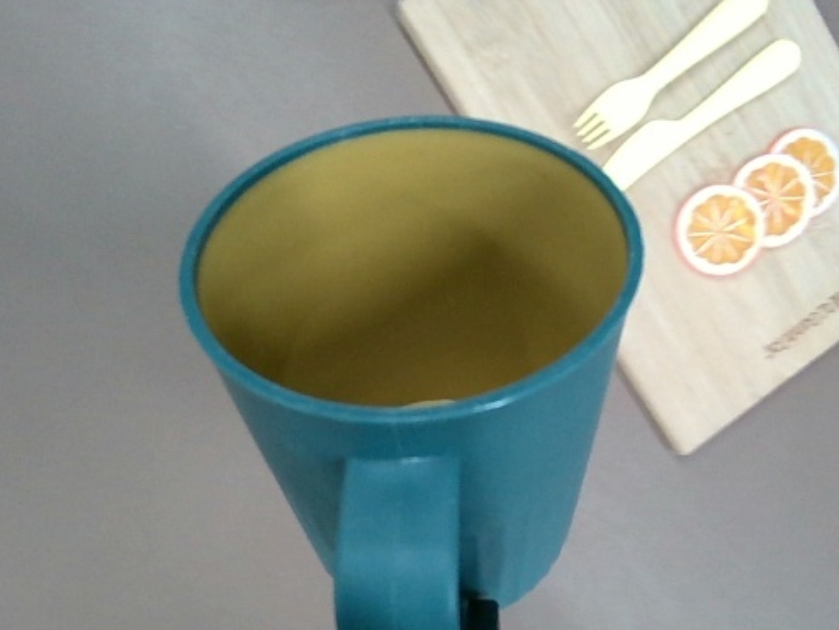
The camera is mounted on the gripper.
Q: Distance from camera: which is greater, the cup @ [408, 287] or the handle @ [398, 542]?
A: I think the cup.
